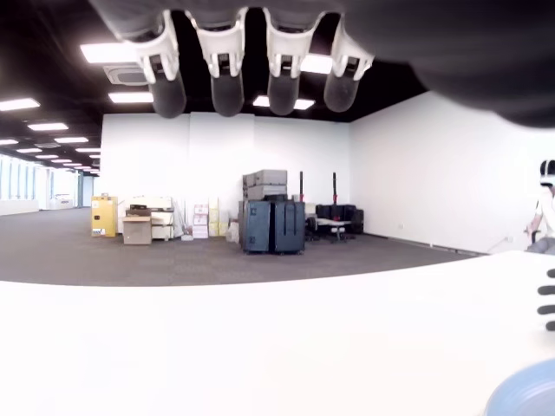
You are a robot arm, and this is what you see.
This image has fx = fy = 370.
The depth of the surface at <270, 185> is 548.8 cm.
